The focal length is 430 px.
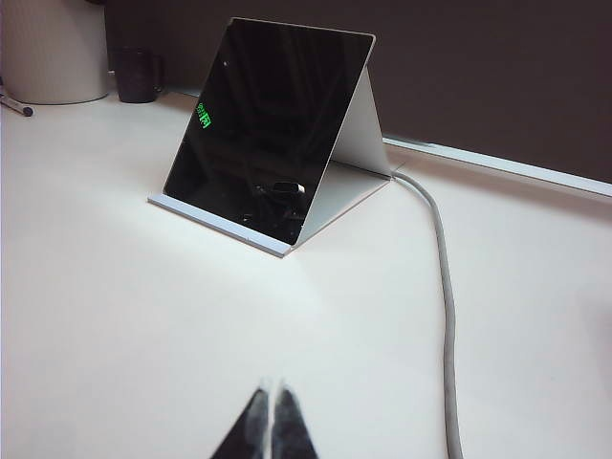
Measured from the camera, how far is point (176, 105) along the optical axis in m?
0.852

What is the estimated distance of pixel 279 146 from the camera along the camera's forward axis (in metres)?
0.420

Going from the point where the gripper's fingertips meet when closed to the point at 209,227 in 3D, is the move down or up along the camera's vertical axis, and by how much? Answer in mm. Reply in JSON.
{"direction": "up", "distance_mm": 47}

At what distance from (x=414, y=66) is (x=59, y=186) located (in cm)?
49.1

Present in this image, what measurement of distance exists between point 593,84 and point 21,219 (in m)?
0.631

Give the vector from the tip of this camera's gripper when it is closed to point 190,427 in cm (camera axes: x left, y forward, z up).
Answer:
(5.4, 11.8, -6.0)

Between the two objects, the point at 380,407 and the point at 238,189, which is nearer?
the point at 380,407

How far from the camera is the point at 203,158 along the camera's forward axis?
0.455 m

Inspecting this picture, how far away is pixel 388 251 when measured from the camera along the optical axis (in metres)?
0.404

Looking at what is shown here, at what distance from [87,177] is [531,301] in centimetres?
49.5

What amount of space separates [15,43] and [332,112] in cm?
68.0

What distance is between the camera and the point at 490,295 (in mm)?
354

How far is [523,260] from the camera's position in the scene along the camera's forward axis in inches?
15.95

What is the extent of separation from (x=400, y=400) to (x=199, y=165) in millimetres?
310

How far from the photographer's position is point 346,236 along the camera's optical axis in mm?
425

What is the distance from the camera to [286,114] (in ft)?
1.384

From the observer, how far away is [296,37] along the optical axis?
423 mm

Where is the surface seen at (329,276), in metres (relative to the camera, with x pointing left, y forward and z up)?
(-0.014, 0.362, -0.040)

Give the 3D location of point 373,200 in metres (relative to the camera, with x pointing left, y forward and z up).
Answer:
(-0.071, 0.506, 0.034)

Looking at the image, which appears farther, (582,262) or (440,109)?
(440,109)

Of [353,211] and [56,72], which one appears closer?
[353,211]

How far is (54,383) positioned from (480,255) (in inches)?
13.74

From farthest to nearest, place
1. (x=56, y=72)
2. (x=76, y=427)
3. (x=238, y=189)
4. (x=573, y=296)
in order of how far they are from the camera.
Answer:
(x=56, y=72) → (x=238, y=189) → (x=573, y=296) → (x=76, y=427)

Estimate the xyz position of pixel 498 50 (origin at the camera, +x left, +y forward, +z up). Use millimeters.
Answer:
(-235, 551, 226)

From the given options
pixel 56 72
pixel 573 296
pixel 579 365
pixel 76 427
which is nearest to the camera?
pixel 76 427

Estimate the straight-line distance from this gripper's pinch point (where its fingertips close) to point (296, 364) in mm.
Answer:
168

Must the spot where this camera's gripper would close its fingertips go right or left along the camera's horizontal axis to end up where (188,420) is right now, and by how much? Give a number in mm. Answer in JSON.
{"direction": "left", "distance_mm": 56}
